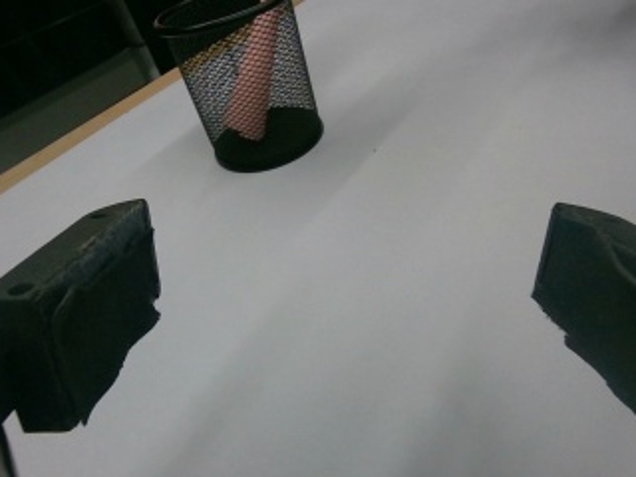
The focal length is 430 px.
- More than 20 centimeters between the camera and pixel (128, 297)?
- no
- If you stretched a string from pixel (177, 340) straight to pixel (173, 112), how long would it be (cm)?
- 28 centimeters
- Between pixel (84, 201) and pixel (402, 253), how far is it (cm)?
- 24 centimeters
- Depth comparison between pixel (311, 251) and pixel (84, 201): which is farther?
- pixel (84, 201)
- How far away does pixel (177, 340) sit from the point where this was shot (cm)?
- 20 centimeters
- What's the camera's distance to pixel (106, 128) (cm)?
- 42 centimeters
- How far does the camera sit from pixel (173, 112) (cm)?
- 41 centimeters
